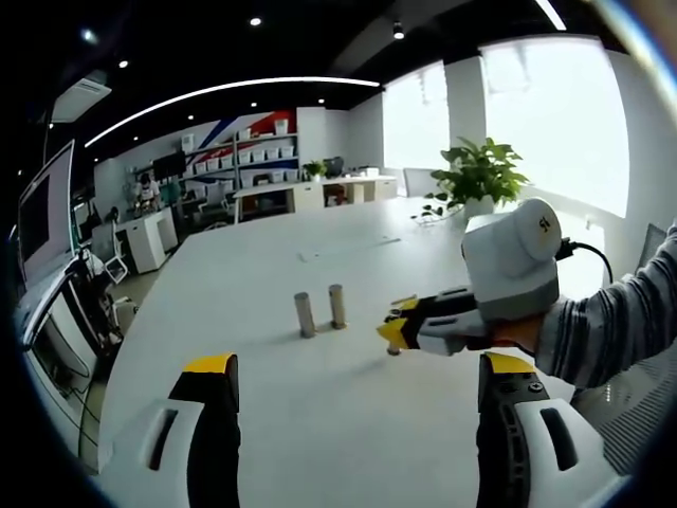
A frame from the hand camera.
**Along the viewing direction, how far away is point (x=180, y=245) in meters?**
2.93

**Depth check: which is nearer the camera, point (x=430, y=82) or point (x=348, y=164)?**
point (x=430, y=82)

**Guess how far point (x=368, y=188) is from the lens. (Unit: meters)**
3.50

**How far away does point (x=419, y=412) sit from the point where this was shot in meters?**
0.18

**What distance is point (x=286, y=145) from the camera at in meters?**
4.61

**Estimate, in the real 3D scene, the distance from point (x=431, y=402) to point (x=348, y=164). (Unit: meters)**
6.01

